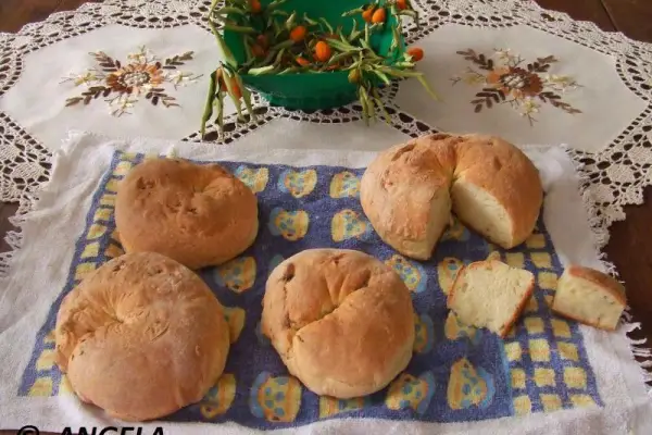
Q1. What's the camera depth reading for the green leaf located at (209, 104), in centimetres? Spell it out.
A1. One hundred nine centimetres.

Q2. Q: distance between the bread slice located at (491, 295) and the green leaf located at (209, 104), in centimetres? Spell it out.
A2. Thirty-seven centimetres.

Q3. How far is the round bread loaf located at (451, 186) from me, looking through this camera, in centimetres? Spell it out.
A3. One hundred centimetres.

